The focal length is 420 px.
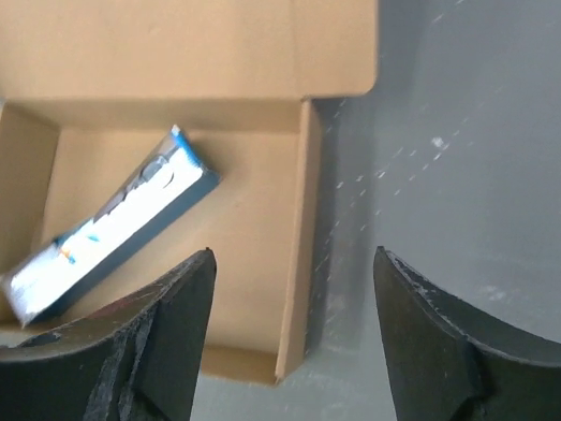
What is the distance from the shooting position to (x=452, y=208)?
0.303 m

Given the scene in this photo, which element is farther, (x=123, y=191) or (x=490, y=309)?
(x=123, y=191)

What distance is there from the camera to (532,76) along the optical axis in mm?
302

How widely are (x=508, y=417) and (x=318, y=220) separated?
0.276 m

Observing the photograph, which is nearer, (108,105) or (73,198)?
(108,105)

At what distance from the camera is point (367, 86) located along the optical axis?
25.0cm

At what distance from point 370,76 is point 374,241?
0.125 m

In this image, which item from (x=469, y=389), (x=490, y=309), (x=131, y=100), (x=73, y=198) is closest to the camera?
(x=469, y=389)

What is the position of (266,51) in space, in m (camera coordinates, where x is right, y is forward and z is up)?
(-0.009, 0.265, 0.101)

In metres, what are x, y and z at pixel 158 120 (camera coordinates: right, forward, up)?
(-0.103, 0.358, 0.076)

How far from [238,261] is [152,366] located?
25.6cm

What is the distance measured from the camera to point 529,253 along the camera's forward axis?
0.284 m

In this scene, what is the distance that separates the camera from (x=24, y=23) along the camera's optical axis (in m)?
0.312

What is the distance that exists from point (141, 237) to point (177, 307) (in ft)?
0.837

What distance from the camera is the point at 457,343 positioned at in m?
0.073

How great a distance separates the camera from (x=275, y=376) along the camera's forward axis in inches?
11.02

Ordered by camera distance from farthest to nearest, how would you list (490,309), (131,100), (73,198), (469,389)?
(73,198)
(131,100)
(490,309)
(469,389)

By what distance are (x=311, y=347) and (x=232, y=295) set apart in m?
0.074

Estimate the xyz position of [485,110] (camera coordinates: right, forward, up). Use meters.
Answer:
(0.155, 0.307, 0.076)

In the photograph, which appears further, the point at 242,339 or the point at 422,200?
the point at 242,339

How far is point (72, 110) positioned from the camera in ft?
1.165

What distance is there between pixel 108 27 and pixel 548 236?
33.8cm

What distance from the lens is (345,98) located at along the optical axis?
340 millimetres
